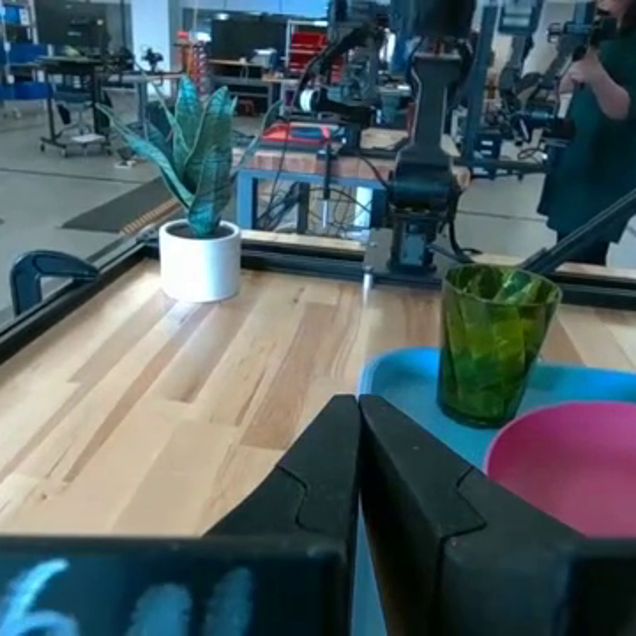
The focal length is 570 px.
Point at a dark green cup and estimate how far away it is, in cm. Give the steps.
Position in the image: (479, 355)
Endpoints: (452, 416), (510, 268)
Apparent span = sqrt((510 - 452)**2 + (416 - 268)**2) = 159 px
Physical span ~ 13.3 cm
Depth = focal length * physical span / apparent span = 570 * 13.3 / 159 = 47.7 cm
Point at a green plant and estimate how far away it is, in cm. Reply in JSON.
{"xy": [189, 152], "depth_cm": 60.9}
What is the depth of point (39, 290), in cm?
66.8
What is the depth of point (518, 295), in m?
0.473
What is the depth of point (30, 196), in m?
4.210
